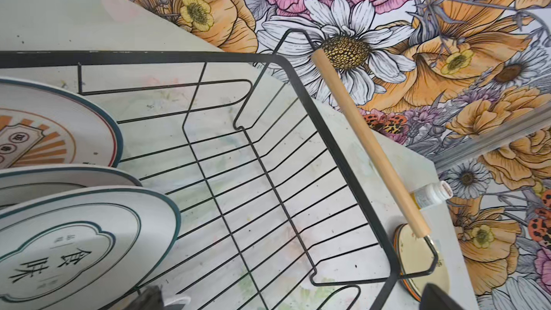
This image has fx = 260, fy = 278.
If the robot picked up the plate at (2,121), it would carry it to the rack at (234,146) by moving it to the right in the frame.
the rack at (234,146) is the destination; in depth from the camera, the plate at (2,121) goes farther
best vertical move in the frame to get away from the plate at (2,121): down
